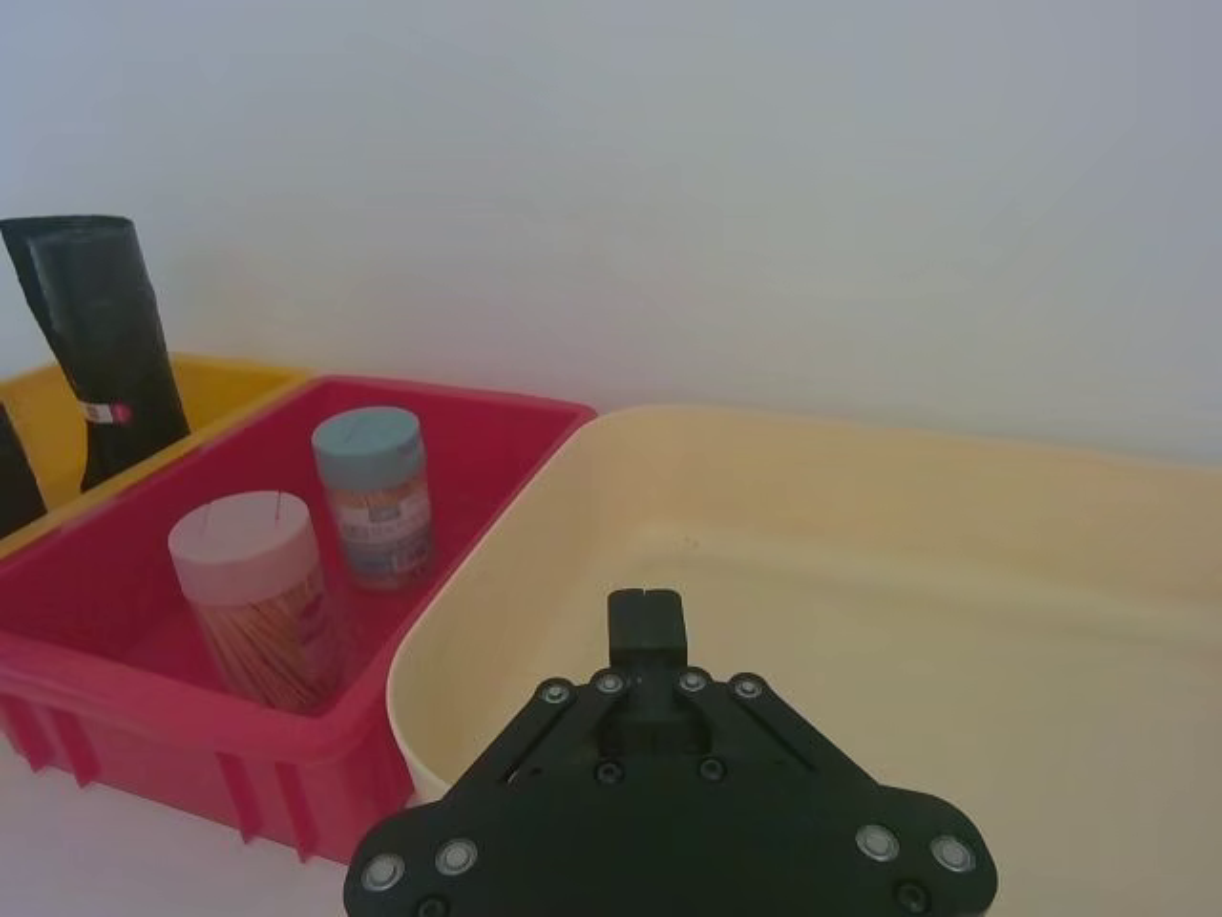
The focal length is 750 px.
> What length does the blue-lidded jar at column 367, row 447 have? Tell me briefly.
I'd put the blue-lidded jar at column 367, row 447 at 3 inches.
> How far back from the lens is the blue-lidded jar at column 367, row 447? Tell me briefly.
Looks like 13 inches.
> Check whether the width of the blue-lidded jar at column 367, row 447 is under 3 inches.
Yes.
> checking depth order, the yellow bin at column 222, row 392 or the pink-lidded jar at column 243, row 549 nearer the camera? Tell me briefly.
The pink-lidded jar, by the look of it.
